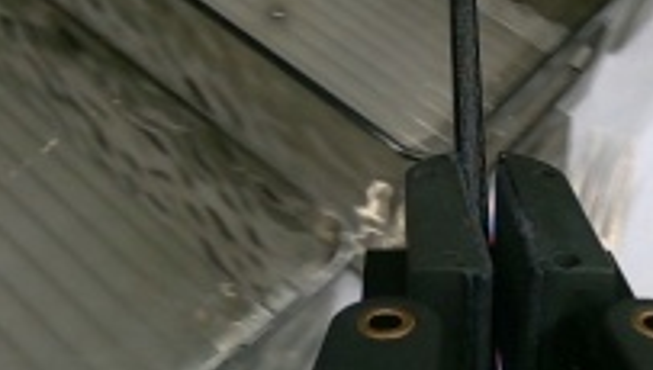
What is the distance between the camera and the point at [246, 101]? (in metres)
0.223 m

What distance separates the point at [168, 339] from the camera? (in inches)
9.0 in

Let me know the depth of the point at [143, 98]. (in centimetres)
20.2 cm

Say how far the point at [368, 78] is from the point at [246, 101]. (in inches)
3.6 in

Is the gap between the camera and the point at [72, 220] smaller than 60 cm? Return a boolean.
True

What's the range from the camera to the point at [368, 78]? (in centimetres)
30.3 cm

